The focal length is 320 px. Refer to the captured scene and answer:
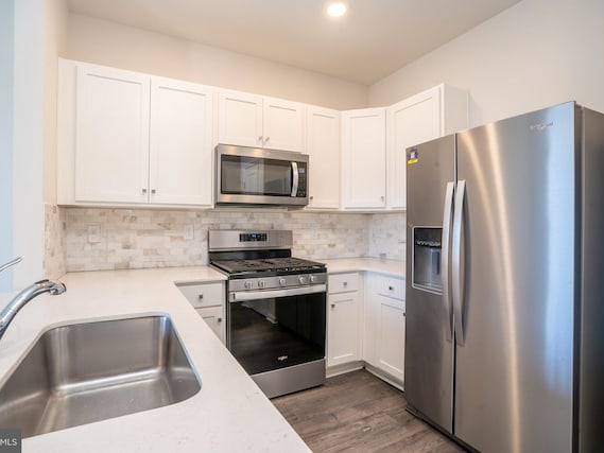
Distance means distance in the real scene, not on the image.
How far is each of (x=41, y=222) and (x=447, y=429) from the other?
2.46 m

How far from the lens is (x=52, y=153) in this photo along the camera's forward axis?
179 centimetres

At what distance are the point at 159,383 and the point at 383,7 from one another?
8.48ft

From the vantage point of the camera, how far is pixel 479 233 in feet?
5.41

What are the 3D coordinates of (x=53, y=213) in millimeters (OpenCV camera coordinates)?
(-1464, -75, 1802)

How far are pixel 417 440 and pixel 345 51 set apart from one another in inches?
116

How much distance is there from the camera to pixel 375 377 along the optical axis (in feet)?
8.69

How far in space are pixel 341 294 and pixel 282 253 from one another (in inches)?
26.1

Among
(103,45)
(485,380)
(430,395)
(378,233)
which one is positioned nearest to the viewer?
(485,380)

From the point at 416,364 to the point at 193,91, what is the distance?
2.41m

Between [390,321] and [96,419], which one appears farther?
[390,321]

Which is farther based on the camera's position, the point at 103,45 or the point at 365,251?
the point at 365,251

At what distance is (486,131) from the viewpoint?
1.63 meters

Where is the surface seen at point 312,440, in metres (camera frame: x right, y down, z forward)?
(0.06, 1.24, 1.85)

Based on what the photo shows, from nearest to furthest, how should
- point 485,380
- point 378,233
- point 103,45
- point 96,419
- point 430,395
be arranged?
point 96,419 → point 485,380 → point 430,395 → point 103,45 → point 378,233

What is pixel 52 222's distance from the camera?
177 centimetres

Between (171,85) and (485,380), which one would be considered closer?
(485,380)

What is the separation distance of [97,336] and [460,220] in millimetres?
1732

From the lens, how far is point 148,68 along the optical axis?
2.46 metres

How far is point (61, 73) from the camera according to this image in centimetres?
191

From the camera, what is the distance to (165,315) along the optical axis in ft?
3.98

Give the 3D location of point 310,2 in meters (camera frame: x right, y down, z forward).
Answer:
(0.05, -1.51, 2.15)

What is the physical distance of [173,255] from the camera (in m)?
2.51
